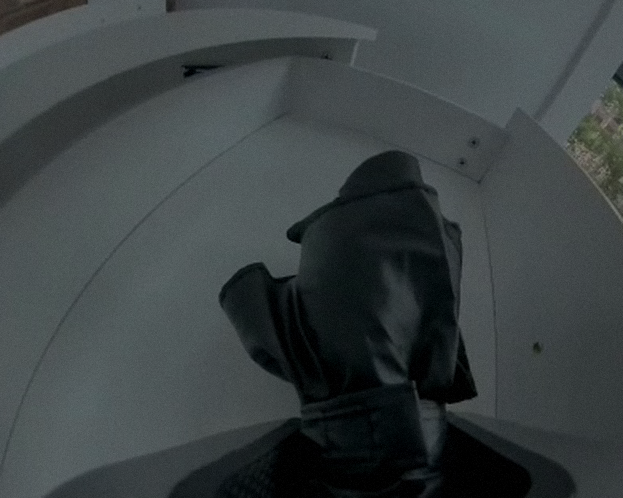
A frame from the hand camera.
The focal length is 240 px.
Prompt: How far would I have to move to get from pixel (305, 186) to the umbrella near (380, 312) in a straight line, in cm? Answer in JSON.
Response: {"value_cm": 17.4}

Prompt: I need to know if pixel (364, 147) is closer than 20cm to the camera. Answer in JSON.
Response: {"value": false}

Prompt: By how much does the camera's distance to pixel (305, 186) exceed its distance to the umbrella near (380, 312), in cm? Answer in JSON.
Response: {"value_cm": 15.3}

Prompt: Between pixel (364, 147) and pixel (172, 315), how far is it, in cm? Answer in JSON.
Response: {"value_cm": 27.1}

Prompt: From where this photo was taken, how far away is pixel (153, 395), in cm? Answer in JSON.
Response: {"value_cm": 10.9}

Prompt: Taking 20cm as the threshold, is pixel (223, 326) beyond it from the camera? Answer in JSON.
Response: {"value": false}

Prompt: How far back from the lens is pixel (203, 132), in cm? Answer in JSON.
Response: {"value_cm": 22.6}

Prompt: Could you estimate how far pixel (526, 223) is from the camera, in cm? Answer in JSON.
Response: {"value_cm": 14.4}

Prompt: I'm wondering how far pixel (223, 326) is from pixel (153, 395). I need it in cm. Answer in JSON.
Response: {"value_cm": 5.5}

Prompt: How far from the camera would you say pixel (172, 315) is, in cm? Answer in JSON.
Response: {"value_cm": 14.0}

